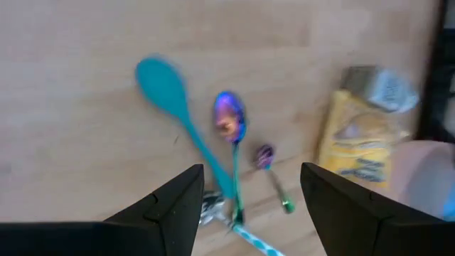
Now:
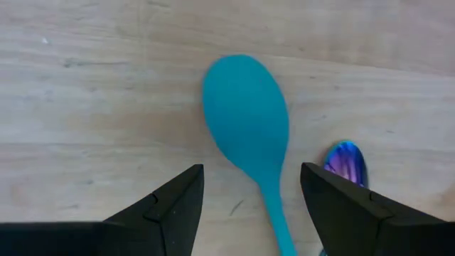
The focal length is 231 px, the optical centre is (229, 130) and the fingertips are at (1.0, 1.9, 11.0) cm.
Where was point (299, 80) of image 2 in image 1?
[188, 63]
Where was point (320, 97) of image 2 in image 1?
[202, 69]
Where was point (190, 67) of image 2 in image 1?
[124, 67]
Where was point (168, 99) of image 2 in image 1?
[116, 85]
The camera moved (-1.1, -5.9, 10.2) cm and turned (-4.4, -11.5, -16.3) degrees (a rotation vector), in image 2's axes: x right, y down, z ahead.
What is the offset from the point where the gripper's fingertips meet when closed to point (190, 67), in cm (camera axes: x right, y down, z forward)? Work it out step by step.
In image 1: (124, 67)
Lens distortion: small
Corrected for the turn = (124, 67) rotated by (4.4, 11.5, 16.3) degrees = (196, 32)
Parallax in y = 32 - 67 = -35 px
Pixels from centre = 32 - 130 = -98 px
Depth = (focal length * move down - pixels from centre * move ahead) / parallax = (231 * (-5.9) - (-98) * 10.2) / (-35) = (-1362.9 - (-999.6)) / (-35) = -363.3 / (-35) = 10.4 cm
Right of the camera = (x - centre x) * depth / focal length = (190 - 229) * 10.4 / 231 = -1.8 cm
Down from the camera = (y - centre y) * depth / focal length = (67 - 130) * 10.4 / 231 = -2.8 cm
From the fingertips = (right, down, depth) - fingertips = (-1.8, -2.8, 10.4) - (1.0, 1.9, 11.0) = (-2.8, -4.7, -0.6) cm
Between the fingers? no
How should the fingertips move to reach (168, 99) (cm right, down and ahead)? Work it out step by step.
In image 1: (116, 85)
Lens distortion: small
Corrected for the turn = (116, 85) rotated by (4.4, 11.5, 16.3) degrees = (185, 48)
Parallax in y = 48 - 99 = -51 px
Pixels from centre = 48 - 130 = -82 px
Depth = (focal length * move down - pixels from centre * move ahead) / parallax = (231 * (-5.9) - (-82) * 10.2) / (-51) = (-1362.9 - (-836.4)) / (-51) = -526.5 / (-51) = 10.3 cm
Right of the camera = (x - centre x) * depth / focal length = (168 - 229) * 10.3 / 231 = -2.7 cm
Down from the camera = (y - centre y) * depth / focal length = (99 - 130) * 10.3 / 231 = -1.4 cm
From the fingertips = (right, down, depth) - fingertips = (-2.7, -1.4, 10.3) - (1.0, 1.9, 11.0) = (-3.7, -3.3, -0.7) cm
Between the fingers? no
